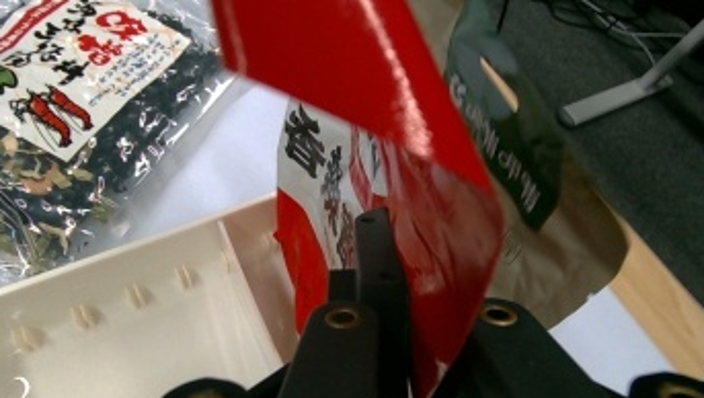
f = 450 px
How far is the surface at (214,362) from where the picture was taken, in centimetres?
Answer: The range from the camera to the surface at (214,362) is 23.0 cm.
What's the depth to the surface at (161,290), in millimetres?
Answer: The distance between the lens and the surface at (161,290) is 235 mm.
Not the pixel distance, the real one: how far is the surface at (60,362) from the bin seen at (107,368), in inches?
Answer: The direct distance between the surface at (60,362) and the bin seen at (107,368) works out to 0.9 in.
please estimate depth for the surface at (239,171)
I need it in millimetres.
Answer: In camera coordinates, the surface at (239,171) has a depth of 291 mm.
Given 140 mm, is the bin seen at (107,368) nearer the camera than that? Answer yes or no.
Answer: No.
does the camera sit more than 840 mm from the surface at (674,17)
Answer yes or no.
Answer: Yes.
